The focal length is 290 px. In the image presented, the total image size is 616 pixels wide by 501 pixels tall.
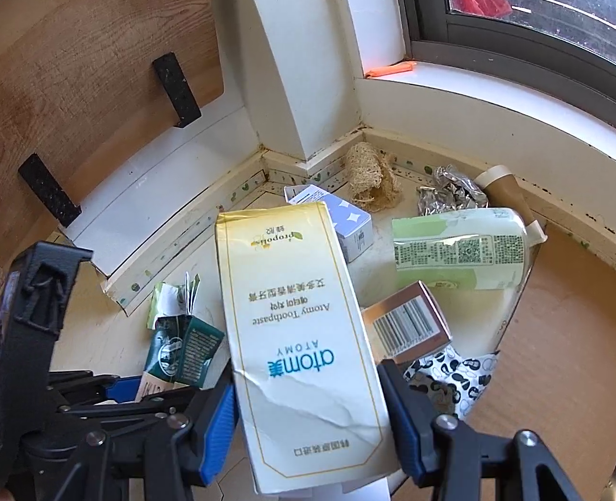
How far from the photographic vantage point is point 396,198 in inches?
12.41

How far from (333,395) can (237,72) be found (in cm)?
34.3

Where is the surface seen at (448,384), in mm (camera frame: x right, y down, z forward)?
(87, 79, 151)

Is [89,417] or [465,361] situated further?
[465,361]

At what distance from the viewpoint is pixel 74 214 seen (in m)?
0.202

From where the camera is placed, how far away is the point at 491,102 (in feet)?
0.712

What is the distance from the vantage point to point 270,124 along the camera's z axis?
0.330 metres

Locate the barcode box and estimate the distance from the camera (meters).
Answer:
(405, 325), 0.128 meters

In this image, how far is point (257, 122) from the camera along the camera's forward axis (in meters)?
0.346

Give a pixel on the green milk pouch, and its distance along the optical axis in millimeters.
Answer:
(181, 346), 200 millimeters

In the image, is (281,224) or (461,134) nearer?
(281,224)

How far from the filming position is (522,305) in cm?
18.9

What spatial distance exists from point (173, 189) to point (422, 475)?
0.354 metres

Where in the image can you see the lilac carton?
[349,227]

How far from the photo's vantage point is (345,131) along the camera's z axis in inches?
13.86

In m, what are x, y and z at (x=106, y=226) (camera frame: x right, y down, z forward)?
(-0.227, -0.035, 0.275)

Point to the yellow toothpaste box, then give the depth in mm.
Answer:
(305,341), 98 mm

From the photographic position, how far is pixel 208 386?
22.2cm

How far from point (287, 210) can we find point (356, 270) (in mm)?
153

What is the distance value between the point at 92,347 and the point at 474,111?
1.694ft

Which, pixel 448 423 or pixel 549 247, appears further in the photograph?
pixel 549 247
